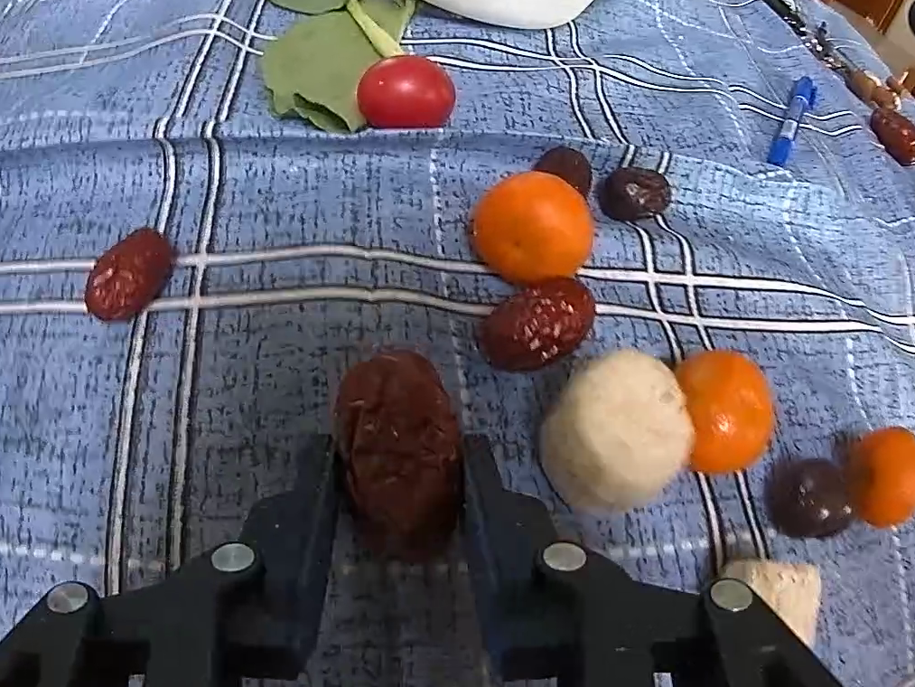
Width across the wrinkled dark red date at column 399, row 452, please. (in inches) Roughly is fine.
That'd be about 1 in.
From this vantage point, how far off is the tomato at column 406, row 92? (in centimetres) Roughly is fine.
The tomato at column 406, row 92 sits about 17 cm away.
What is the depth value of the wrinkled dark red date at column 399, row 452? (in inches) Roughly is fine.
The depth is 4 in.
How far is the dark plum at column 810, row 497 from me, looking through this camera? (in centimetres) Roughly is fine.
Estimated at 12 cm.
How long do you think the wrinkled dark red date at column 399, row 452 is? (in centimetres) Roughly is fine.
It comes to about 5 cm.
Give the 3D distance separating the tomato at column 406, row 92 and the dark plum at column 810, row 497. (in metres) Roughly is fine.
Just about 0.18 m.
